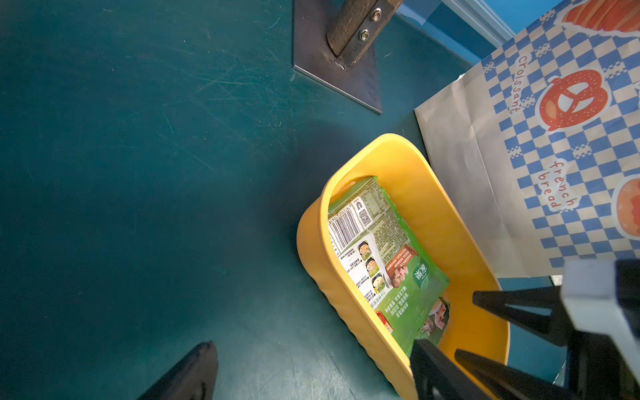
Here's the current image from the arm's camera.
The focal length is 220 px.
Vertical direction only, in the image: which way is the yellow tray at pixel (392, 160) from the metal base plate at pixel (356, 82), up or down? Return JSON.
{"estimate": "down"}

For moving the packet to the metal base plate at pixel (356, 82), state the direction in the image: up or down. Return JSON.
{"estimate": "up"}

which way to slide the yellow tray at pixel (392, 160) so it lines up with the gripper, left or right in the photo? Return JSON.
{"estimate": "left"}

